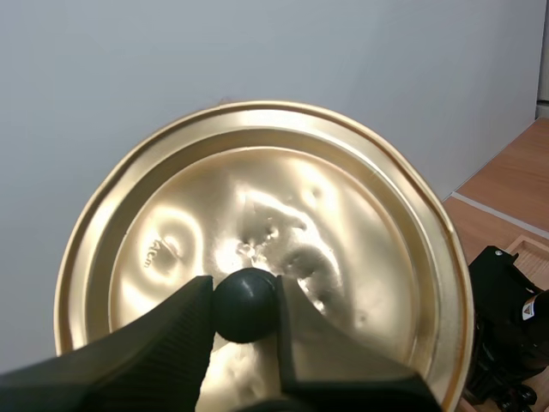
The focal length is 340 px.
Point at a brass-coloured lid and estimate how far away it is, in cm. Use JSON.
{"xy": [343, 215], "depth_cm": 14.2}
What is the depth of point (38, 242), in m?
0.306
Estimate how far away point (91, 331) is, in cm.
13.8
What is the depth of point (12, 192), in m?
0.278
